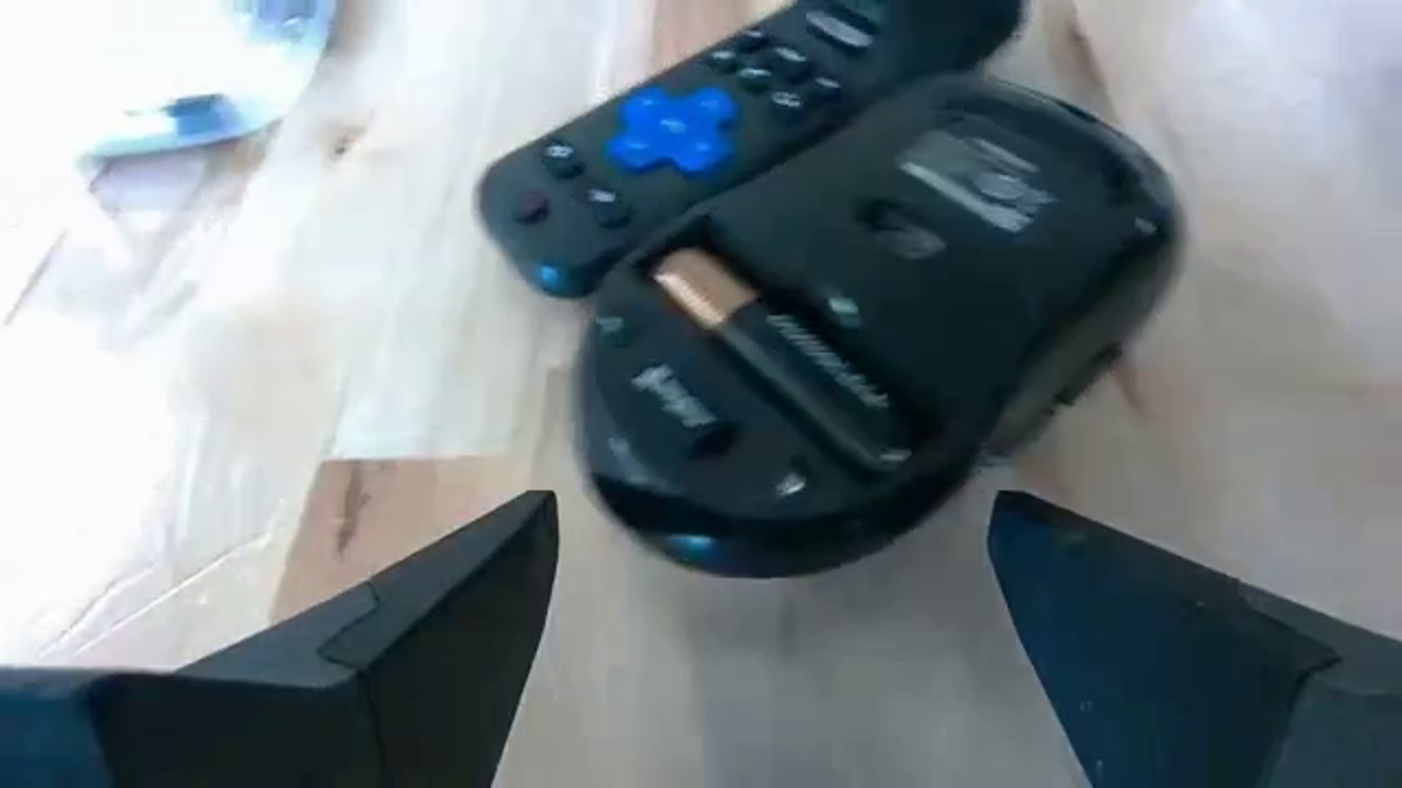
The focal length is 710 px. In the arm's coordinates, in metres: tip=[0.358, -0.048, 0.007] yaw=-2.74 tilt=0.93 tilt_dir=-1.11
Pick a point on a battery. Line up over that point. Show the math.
Battery: pixel (765, 338)
Spot straight below the gripper: (771, 523)
Offset right in the image ≈ 0.000 m
Offset up in the image ≈ 0.018 m
Image right, in the arm's axes = (cos(yaw), sin(yaw)) = (cos(-2.74), sin(-2.74)) = (-0.920, -0.391)
Image up, in the arm's axes = (-sin(yaw), cos(yaw)) = (0.391, -0.920)
Move = offset right × image right + offset up × image up = 0.000 × (-0.920, -0.391) + 0.018 × (0.391, -0.920) = (0.007, -0.017) m
New position = tip + move = (0.358, -0.048) + (0.007, -0.017) = (0.365, -0.065) m
Length of the move = √(0.007² + (-0.017)²) = 0.018 m
Lined up before the move (within 0.02 m)? 0.018 < 0.02, so yes
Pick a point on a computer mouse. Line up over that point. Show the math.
Computer mouse: pixel (879, 329)
Spot straight below the gripper: (771, 523)
Offset right in the image ≈ 0.016 m
Offset up in the image ≈ 0.017 m
Image right, in the arm's axes = (cos(yaw), sin(yaw)) = (cos(-2.74), sin(-2.74)) = (-0.920, -0.391)
Image up, in the arm's axes = (-sin(yaw), cos(yaw)) = (0.391, -0.920)
Move = offset right × image right + offset up × image up = 0.016 × (-0.920, -0.391) + 0.017 × (0.391, -0.920) = (-0.008, -0.022) m
New position = tip + move = (0.358, -0.048) + (-0.008, -0.022) = (0.350, -0.070) m
Length of the move = √((-0.008)² + (-0.022)²) = 0.023 m
Lined up before the move (within 0.02 m)? 0.023 ≥ 0.02, so no
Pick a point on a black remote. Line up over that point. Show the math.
Black remote: pixel (724, 108)
Spot straight below the gripper: (771, 523)
Offset right in the image ≈ -0.005 m
Offset up in the image ≈ 0.095 m
Image right, in the arm's axes = (cos(yaw), sin(yaw)) = (cos(-2.74), sin(-2.74)) = (-0.920, -0.391)
Image up, in the arm's axes = (-sin(yaw), cos(yaw)) = (0.391, -0.920)
Move = offset right × image right + offset up × image up = -0.005 × (-0.920, -0.391) + 0.095 × (0.391, -0.920) = (0.042, -0.085) m
New position = tip + move = (0.358, -0.048) + (0.042, -0.085) = (0.400, -0.133) m
Length of the move = √(0.042² + (-0.085)²) = 0.095 m
Lined up before the move (within 0.02 m)? 0.095 ≥ 0.02, so no
